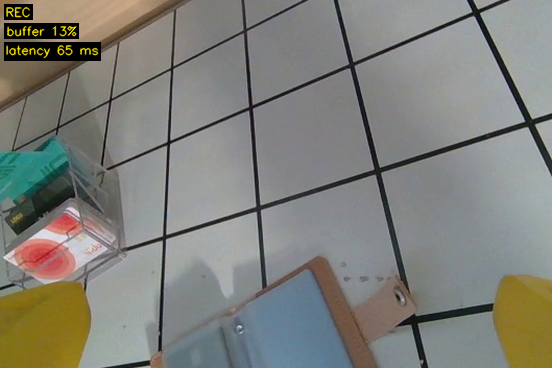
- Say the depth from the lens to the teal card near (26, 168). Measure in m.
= 0.374
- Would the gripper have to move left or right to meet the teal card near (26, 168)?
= left
